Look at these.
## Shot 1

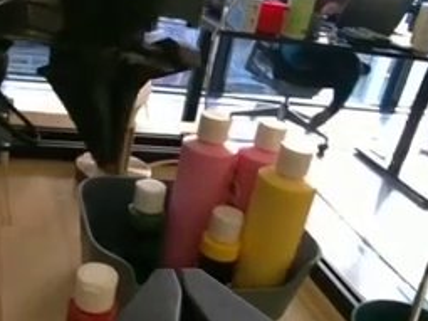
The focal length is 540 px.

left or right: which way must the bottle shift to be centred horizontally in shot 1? left
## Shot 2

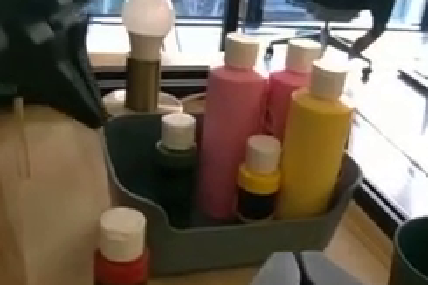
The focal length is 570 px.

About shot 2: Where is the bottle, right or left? right
